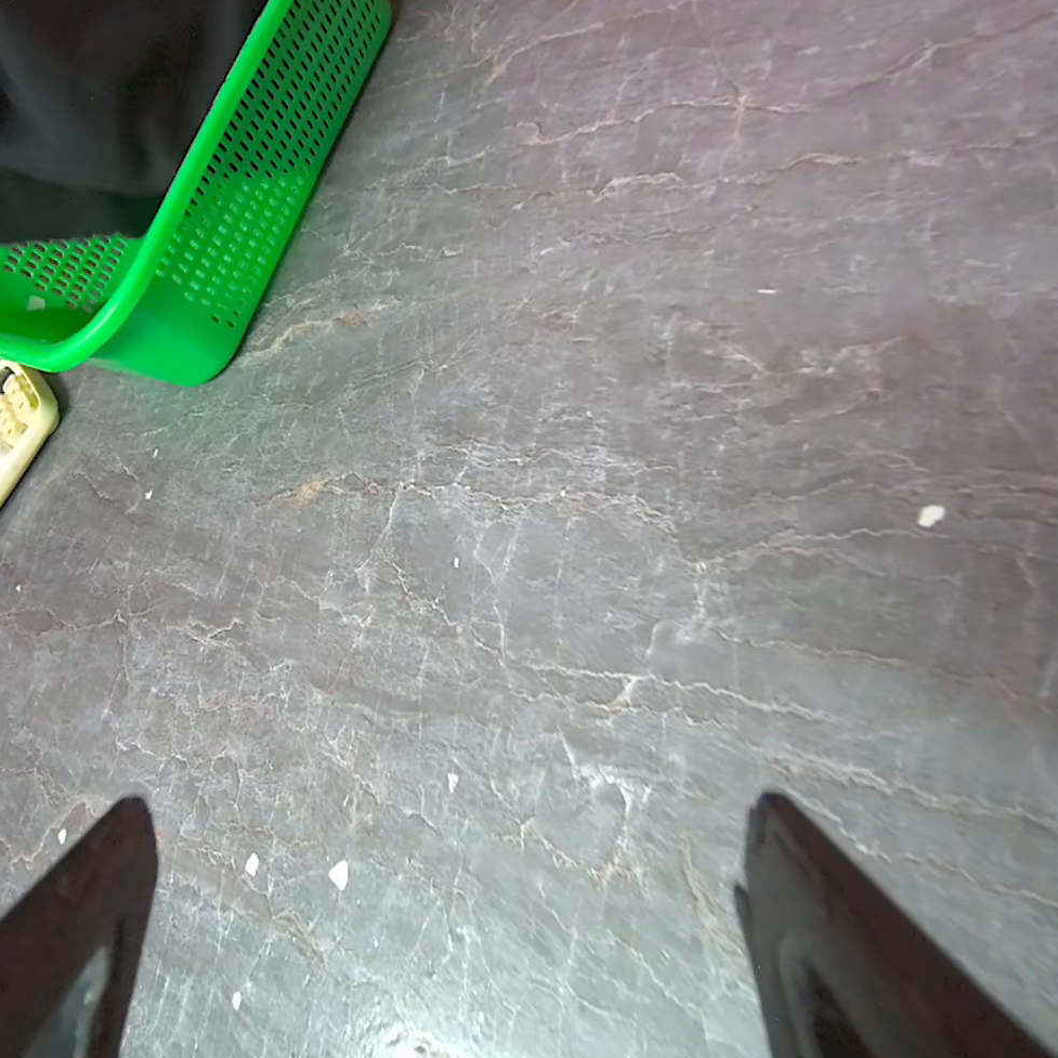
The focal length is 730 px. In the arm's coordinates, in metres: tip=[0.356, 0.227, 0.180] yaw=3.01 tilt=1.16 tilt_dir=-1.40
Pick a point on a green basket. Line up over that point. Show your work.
Green basket: pixel (149, 304)
Going straight down, the gripper lands at: (755, 902)
Error right in the picture ≈ -0.236 m
Error up in the picture ≈ 0.270 m
Picture right, in the arm's axes = (cos(yaw), sin(yaw)) = (cos(3.01), sin(3.01)) = (-0.991, 0.131)
Picture up, in the arm's axes = (-sin(yaw), cos(yaw)) = (-0.131, -0.991)
Move = error right × picture right + error up × picture up = -0.236 × (-0.991, 0.131) + 0.270 × (-0.131, -0.991) = (0.199, -0.298) m
Goal = tip + move = (0.356, 0.227) + (0.199, -0.298) = (0.555, -0.071) m
Length of the move = √(0.199² + (-0.298)²) = 0.358 m
Lined up before moving (within 0.02 m)? 0.358 ≥ 0.02, so no
